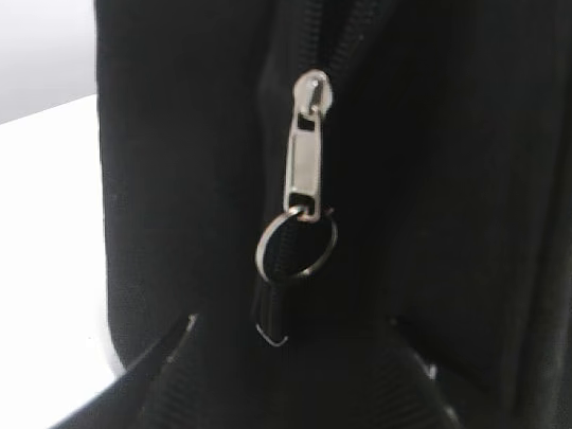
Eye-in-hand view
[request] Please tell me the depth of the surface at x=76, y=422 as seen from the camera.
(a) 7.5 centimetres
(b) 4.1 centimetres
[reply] (a) 7.5 centimetres
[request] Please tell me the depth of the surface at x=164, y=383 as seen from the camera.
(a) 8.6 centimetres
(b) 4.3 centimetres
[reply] (a) 8.6 centimetres
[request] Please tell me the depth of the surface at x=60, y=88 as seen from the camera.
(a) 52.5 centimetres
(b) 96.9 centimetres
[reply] (a) 52.5 centimetres
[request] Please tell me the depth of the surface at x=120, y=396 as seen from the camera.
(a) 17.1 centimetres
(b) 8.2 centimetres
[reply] (b) 8.2 centimetres
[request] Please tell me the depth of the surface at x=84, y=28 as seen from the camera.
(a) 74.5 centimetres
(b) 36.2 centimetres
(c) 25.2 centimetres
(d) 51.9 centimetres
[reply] (d) 51.9 centimetres
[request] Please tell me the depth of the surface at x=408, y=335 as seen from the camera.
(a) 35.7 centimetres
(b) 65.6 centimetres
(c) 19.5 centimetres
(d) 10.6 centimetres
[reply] (d) 10.6 centimetres
